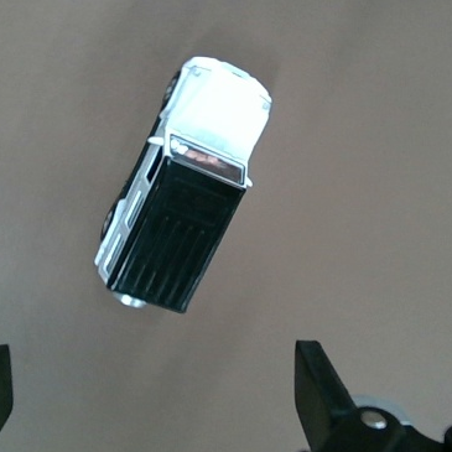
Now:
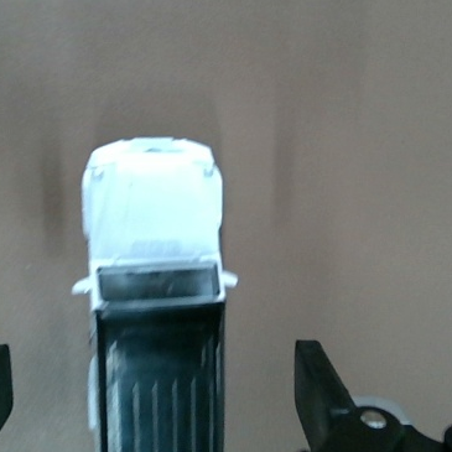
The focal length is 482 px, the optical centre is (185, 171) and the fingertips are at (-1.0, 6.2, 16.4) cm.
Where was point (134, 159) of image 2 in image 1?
[224, 74]
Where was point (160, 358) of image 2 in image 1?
[190, 206]
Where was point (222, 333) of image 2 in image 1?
[232, 212]
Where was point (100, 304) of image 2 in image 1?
[170, 154]
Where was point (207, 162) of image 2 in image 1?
[267, 100]
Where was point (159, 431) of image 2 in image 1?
[165, 251]
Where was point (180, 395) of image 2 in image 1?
[189, 236]
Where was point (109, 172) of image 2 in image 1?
[205, 75]
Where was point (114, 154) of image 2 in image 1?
[211, 64]
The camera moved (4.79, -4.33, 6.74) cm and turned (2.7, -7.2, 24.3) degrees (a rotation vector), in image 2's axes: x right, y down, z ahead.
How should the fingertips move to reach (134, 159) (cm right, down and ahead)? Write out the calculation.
Match in image 1: (224, 74)
Lens distortion: small
Corrected for the turn = (224, 74) rotated by (-2.7, 7.2, -24.3) degrees = (244, 76)
Parallax in x = 244 - 134 = 110 px
Pixels from centre = 244 - 185 = 59 px
Depth = (focal length · move right - pixels from centre · move ahead) / parallax = (482 · 4.79 - 59 · 6.74) / 110 = (2308.78 - 397.66) / 110 = 1911.12 / 110 = 17.4 cm
Right of the camera = (x - centre x) · depth / focal length = (134 - 185) · 17.4 / 482 = -1.8 cm
Down from the camera = (y - centre y) · depth / focal length = (159 - 171) · 17.4 / 482 = -0.4 cm
Offset = (right, down, depth) - fingertips = (-1.8, -0.4, 17.4) - (-1.0, 6.2, 16.4) = (-0.8, -6.6, 1.0) cm
Between the fingers? no
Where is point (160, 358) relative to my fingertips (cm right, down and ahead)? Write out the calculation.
Match in image 1: (190, 206)
Lens distortion: small
Corrected for the turn = (190, 206) rotated by (-2.7, 7.2, -24.3) degrees = (268, 211)
Parallax in y = 211 - 358 = -147 px
Pixels from centre = 211 - 171 = 40 px
Depth = (focal length · move down - pixels from centre · move ahead) / parallax = (482 · (-4.33) - 40 · 6.74) / (-147) = (-2087.06 - 269.6) / (-147) = -2356.66 / (-147) = 16.0 cm
Right of the camera = (x - centre x) · depth / focal length = (160 - 185) · 16.0 / 482 = -0.8 cm
Down from the camera = (y - centre y) · depth / focal length = (358 - 171) · 16.0 / 482 = 6.2 cm
Offset = (right, down, depth) - fingertips = (-0.8, 6.2, 16.0) - (-1.0, 6.2, 16.4) = (0.2, 0.0, -0.4) cm
Between the fingers? yes
